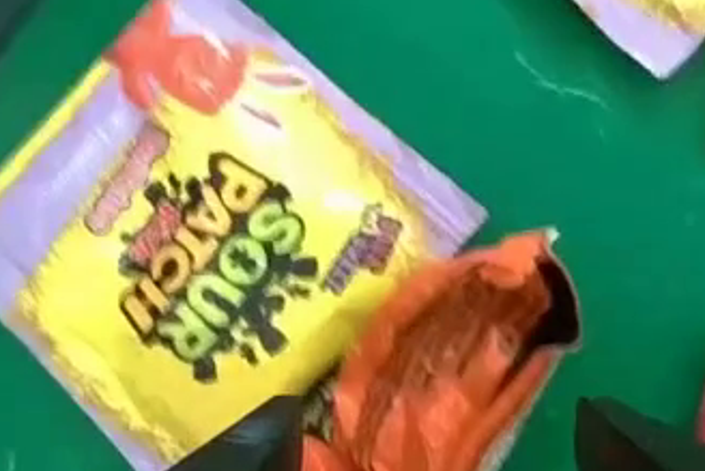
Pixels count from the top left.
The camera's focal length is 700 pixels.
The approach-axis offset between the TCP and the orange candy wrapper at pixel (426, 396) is 18 mm.
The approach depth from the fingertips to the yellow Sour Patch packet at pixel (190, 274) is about 36 mm.
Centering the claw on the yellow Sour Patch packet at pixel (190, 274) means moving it 50 mm left and 16 mm up.
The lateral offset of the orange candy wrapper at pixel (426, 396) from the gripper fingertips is 4 mm left.
